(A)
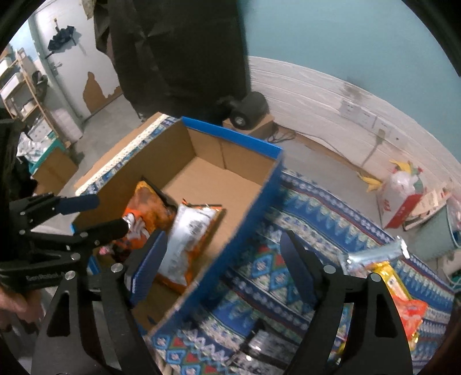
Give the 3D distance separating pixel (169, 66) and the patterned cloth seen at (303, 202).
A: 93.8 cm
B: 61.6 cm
B
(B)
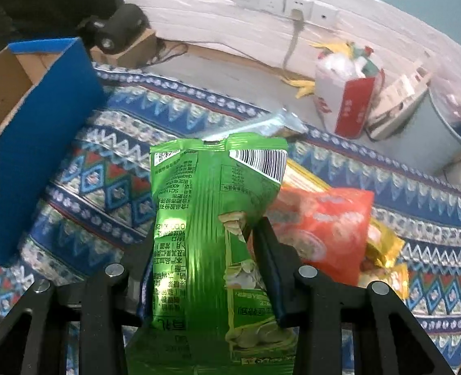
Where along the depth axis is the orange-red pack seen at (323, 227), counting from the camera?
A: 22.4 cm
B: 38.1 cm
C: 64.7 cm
A
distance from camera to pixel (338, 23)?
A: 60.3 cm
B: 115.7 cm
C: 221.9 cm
A
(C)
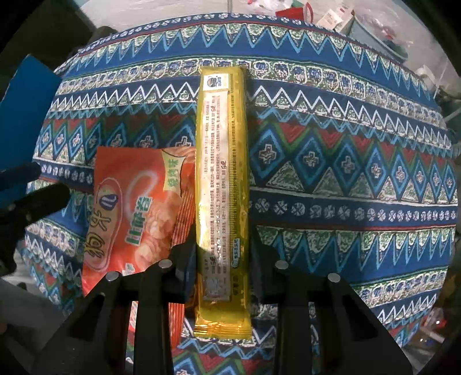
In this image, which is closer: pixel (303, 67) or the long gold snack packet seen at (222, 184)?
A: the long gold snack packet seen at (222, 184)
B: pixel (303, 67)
A
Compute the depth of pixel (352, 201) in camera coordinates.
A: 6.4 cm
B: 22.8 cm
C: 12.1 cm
C
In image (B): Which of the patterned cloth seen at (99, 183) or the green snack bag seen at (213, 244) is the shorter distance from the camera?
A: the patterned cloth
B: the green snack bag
B
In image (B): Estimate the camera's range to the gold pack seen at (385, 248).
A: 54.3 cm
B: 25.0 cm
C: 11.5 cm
B
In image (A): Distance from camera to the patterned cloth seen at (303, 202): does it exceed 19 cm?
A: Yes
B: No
A
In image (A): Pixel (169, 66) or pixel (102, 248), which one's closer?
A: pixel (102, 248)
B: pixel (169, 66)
A
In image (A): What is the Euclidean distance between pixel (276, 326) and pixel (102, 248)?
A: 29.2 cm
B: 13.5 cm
A
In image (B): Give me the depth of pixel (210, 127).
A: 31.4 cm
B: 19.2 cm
A
